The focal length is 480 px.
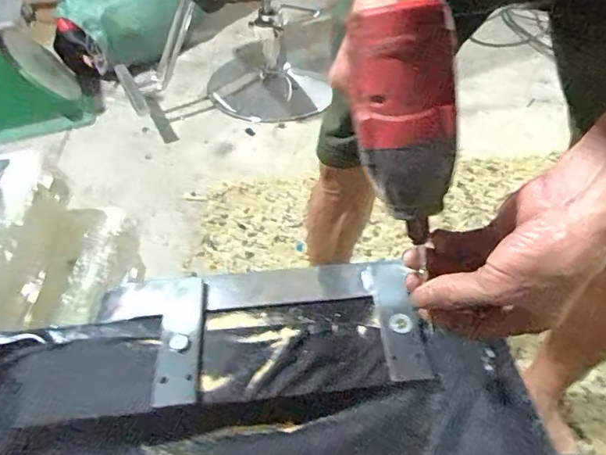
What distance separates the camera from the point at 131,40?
1.794 metres

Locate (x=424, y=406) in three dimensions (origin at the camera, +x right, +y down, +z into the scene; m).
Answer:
(0.095, 0.140, 0.367)

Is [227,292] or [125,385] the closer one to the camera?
[125,385]

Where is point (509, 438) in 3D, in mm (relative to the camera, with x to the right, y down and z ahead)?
(153, 156, 342)

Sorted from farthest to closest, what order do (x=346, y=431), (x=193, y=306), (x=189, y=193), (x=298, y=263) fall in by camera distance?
(x=189, y=193) > (x=298, y=263) > (x=193, y=306) > (x=346, y=431)

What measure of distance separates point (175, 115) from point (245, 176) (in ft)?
1.357

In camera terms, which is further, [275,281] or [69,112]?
[69,112]

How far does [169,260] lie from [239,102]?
717mm

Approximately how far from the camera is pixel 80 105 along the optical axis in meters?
1.733

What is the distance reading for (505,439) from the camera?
34.2cm

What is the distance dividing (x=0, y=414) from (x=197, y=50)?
1.900 m

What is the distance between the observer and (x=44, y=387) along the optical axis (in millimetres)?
379

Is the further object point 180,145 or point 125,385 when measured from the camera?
point 180,145

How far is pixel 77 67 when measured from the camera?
1764 mm

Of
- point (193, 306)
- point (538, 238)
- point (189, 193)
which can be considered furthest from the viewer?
point (189, 193)

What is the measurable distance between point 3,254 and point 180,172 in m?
0.915

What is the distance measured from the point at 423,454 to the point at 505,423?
0.066 metres

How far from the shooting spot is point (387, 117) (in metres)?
0.265

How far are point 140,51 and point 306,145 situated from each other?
2.589 feet

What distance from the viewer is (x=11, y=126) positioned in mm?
1609

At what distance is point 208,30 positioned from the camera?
2079 millimetres

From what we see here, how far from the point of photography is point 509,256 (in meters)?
0.267

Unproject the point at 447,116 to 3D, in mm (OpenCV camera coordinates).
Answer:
(82, -63, 265)
